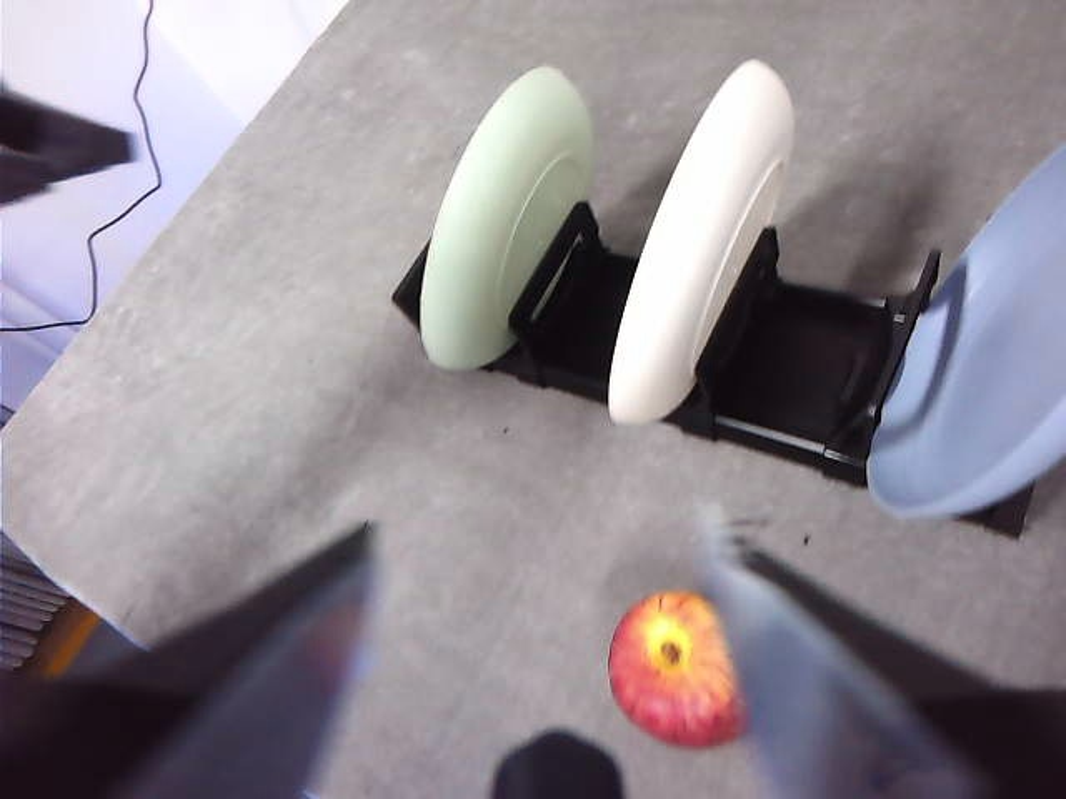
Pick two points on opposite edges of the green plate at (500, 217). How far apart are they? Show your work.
True size ≈ 18.7 cm
Opposite edges: (431, 362), (570, 81)
Apparent size = sqrt((570 - 431)^2 + (362 - 81)^2) = 313 px
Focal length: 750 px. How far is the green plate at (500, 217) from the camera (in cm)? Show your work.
Depth = focal length * true size / apparent size = 750 * 18.7 / 313 = 44.8 cm
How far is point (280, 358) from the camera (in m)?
0.672
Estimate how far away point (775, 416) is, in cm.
46.0
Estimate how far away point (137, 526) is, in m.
0.632
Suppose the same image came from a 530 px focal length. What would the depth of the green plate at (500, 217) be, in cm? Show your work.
Depth = focal length * true size / apparent size = 530 * 18.7 / 313 = 31.7 cm
